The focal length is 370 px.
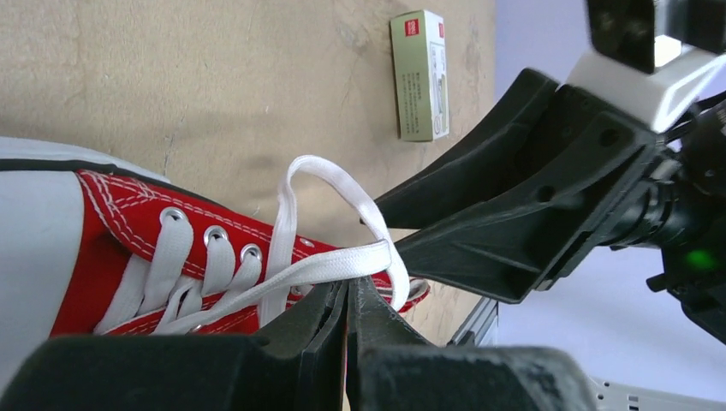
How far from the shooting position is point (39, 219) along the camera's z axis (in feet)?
0.30

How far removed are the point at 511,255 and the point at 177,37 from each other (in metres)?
0.18

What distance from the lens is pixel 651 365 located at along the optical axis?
62.9cm

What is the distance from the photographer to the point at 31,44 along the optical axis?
12.1cm

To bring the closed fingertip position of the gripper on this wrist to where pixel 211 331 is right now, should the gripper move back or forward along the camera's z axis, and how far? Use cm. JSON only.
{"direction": "back", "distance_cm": 2.1}

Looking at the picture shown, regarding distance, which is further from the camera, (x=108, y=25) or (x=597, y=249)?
(x=597, y=249)

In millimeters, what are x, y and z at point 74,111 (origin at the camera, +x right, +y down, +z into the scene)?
(-107, -35, 132)

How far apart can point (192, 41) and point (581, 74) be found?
188 millimetres

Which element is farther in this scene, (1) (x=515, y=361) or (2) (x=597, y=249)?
(2) (x=597, y=249)

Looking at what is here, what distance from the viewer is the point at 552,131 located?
0.18m

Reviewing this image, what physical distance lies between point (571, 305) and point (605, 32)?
64.5 cm

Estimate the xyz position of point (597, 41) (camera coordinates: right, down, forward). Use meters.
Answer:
(0.107, -0.078, 0.170)

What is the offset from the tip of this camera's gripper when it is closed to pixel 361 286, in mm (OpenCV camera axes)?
(6, -1, -36)

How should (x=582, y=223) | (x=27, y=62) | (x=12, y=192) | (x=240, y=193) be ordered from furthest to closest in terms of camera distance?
(x=240, y=193) > (x=582, y=223) > (x=27, y=62) > (x=12, y=192)

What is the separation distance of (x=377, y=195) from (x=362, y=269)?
0.678 ft

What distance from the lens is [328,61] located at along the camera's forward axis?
0.26 m

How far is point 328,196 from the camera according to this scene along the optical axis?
26.5 centimetres

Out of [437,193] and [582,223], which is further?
[437,193]

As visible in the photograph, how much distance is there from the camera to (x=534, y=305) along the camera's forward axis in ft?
2.37

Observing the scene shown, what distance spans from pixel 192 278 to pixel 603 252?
0.71m

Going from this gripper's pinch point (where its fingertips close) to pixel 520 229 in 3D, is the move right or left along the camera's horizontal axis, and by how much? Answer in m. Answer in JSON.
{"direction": "right", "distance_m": 0.080}

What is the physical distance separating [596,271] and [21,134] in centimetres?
76.1

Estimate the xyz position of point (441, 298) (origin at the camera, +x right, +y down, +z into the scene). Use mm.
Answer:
(96, 118, 487)

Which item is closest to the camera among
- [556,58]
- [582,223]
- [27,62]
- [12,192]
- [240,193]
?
[12,192]

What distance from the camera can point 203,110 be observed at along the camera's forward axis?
6.93 inches

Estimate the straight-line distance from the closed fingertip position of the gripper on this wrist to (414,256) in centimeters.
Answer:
3.7

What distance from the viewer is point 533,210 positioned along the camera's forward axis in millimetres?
158
